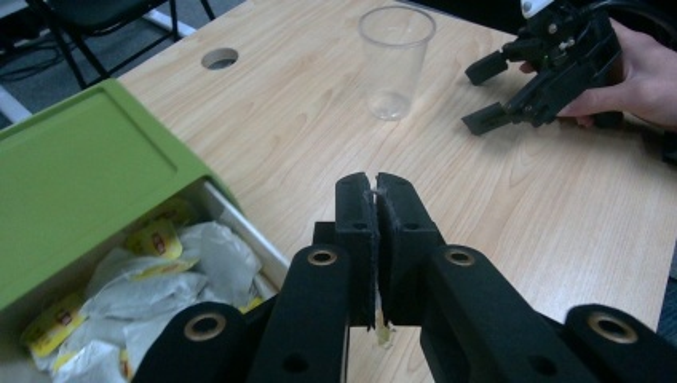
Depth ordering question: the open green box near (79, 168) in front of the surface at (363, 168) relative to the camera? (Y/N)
Y

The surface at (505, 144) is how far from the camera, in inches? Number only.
13.6

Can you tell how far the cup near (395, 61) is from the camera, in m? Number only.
0.306

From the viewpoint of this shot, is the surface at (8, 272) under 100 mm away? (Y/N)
N

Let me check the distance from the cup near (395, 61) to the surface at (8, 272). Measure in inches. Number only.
11.4

